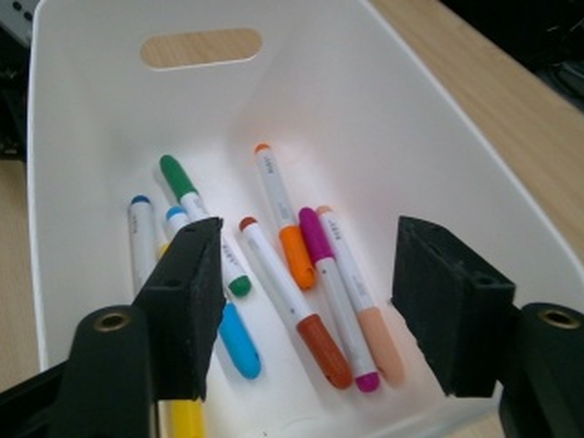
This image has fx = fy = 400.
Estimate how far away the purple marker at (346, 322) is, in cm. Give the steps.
Actual size ≈ 13.2 cm
Opposite edges: (303, 208), (372, 391)
Apparent size = √((372 - 303)² + (391 - 208)²) = 196 px
Distance = focal length × actual size / apparent size = 400 × 13.2 / 196 = 26.9 cm
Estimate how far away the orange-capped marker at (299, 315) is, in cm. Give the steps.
Actual size ≈ 13.1 cm
Opposite edges: (241, 225), (345, 385)
Apparent size = √((345 - 241)² + (385 - 225)²) = 191 px
Distance = focal length × actual size / apparent size = 400 × 13.1 / 191 = 27.4 cm
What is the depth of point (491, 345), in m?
0.072
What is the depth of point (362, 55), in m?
0.245
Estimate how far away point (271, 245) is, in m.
0.288
